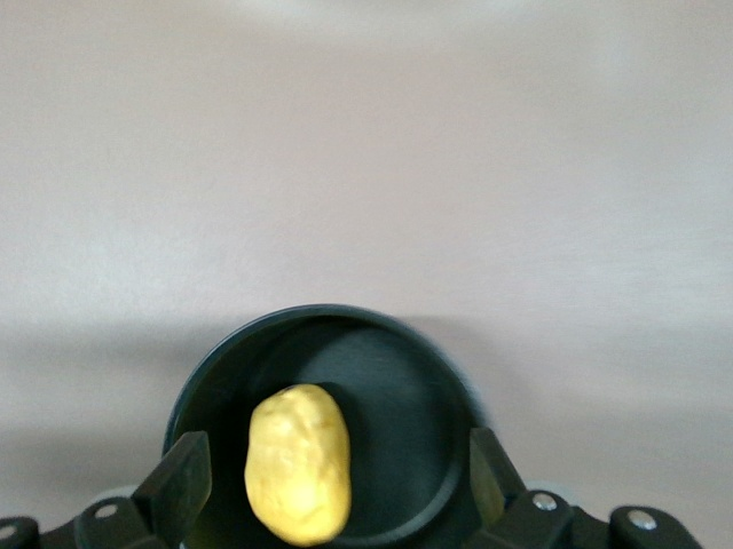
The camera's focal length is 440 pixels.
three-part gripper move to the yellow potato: left: 2.6 cm / down: 4.8 cm / forward: 6.7 cm
